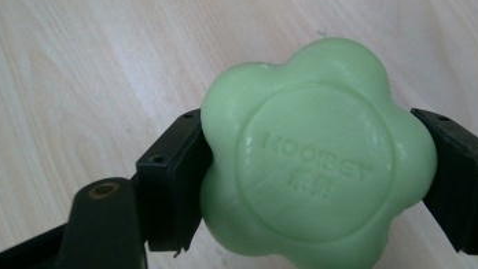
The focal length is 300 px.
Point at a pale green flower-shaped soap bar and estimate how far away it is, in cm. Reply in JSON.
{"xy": [323, 168], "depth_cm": 6.8}
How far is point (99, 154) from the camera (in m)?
0.15
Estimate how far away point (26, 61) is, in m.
0.15
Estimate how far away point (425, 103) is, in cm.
14.4
